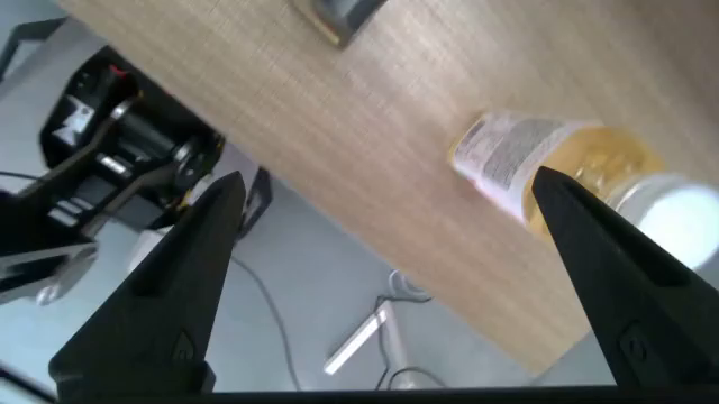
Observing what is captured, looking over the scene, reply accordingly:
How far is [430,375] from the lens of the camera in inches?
48.82

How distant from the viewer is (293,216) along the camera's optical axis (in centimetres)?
108.7

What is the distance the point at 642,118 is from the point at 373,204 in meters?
0.239

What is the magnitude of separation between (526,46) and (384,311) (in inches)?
39.02

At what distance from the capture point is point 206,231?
0.309 feet

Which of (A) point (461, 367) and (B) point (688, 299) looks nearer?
(B) point (688, 299)

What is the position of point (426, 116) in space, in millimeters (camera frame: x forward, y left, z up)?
(293, -53, 67)

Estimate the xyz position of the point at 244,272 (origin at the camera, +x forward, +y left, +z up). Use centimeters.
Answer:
(112.1, 35.1, -22.0)

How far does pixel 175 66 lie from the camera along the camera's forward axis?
26.5 cm

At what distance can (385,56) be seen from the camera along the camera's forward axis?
0.276 metres

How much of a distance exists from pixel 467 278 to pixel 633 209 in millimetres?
220

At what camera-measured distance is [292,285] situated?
114.4 cm

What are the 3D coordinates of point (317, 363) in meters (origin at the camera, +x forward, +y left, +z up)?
(1.217, 0.140, -0.541)

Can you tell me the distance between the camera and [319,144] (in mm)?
292

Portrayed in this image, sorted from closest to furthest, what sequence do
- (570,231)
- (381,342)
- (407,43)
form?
(570,231)
(407,43)
(381,342)

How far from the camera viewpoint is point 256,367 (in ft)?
3.943

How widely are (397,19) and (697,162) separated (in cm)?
30.0

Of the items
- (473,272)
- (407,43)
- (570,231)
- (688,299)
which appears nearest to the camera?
(688,299)

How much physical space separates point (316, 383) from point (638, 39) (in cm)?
125.8

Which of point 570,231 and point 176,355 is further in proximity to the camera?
point 570,231

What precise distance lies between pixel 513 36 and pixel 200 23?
231 millimetres

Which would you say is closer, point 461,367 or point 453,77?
point 453,77

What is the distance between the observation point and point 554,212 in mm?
110
